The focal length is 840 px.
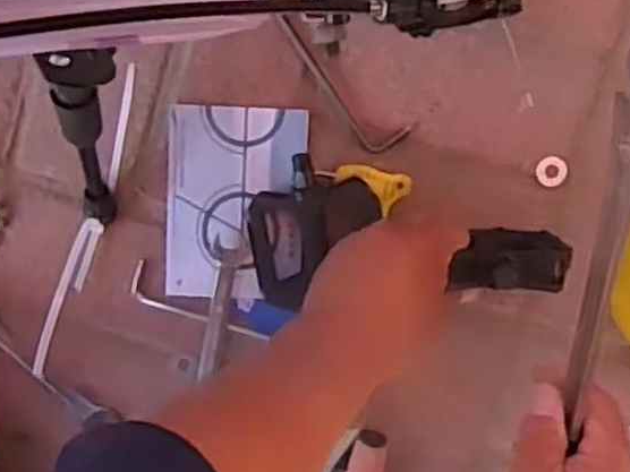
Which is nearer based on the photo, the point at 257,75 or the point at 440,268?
the point at 440,268

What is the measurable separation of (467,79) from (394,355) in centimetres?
23.0

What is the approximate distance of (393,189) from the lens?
0.61m

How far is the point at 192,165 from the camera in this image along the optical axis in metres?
0.62

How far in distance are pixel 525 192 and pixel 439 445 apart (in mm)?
206

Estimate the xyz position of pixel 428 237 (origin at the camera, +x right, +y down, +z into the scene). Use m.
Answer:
(0.070, 0.000, 0.518)

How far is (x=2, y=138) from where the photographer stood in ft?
2.02

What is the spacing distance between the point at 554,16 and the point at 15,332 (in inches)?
18.35

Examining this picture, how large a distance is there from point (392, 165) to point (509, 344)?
164mm

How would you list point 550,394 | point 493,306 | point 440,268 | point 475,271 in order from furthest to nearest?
point 493,306 > point 475,271 > point 440,268 > point 550,394

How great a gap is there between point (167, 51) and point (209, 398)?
0.29 metres

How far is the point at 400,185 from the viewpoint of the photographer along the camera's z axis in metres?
0.61

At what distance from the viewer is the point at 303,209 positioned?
0.60 meters

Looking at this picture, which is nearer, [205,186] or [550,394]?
[550,394]

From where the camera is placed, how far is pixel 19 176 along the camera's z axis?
62.3cm

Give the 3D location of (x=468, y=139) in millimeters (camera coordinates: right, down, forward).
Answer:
(113, -71, 620)

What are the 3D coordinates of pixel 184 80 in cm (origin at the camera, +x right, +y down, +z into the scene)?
(-9.7, -11.5, 61.3)

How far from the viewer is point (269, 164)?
0.62 m

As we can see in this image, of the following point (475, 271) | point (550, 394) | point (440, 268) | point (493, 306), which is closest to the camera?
point (550, 394)

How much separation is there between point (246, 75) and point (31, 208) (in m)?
0.19

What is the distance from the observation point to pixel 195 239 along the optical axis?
0.63 meters

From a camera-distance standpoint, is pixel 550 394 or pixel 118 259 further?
pixel 118 259

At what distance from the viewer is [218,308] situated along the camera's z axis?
0.63 metres
